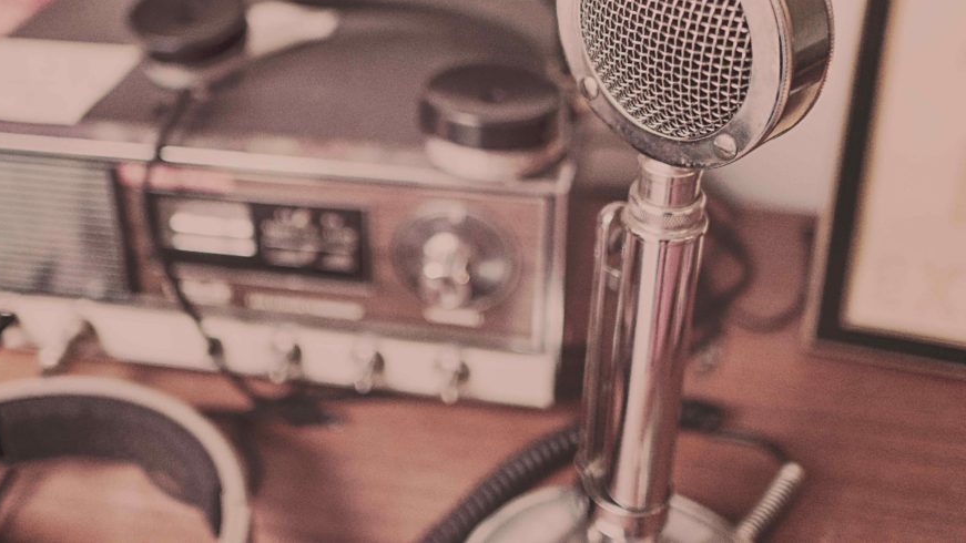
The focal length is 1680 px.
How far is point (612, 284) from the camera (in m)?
0.553
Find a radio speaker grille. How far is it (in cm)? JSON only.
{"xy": [14, 219], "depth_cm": 68.5}
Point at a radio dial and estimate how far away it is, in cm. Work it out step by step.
Position in the image: (454, 260)
Edges: (397, 242), (508, 279)
Size in the image = √((508 − 397)² + (279 − 242)²) = 117 px
Real size ≈ 4.5 cm
Depth = focal length × real size ÷ size in the image = 1680 × 4.5 ÷ 117 = 64.6 cm
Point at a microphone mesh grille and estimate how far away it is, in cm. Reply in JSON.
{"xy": [667, 33], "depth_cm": 48.9}
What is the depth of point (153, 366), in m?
0.716
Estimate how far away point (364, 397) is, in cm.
69.7
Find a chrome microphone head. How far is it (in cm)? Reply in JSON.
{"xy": [694, 21], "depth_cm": 48.3}
